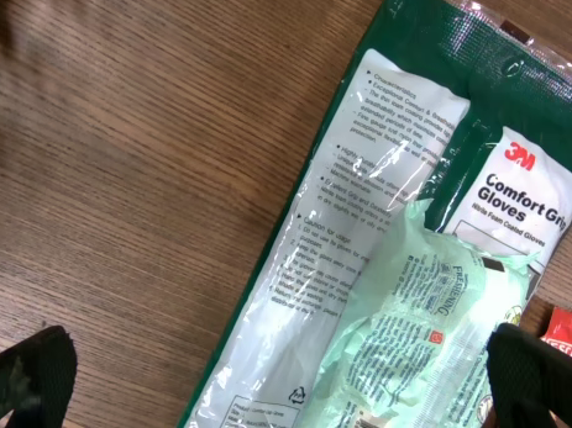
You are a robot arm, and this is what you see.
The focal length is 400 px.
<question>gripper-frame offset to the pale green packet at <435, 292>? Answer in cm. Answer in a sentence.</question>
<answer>The hand-frame displacement from the fingertips to the pale green packet at <435, 292> is 5.8 cm right, 2.3 cm down and 5.1 cm forward.</answer>
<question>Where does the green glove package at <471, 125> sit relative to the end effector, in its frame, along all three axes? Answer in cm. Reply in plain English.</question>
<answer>8.5 cm right, 2.6 cm up and 10.7 cm forward to reach the green glove package at <471, 125>.</answer>
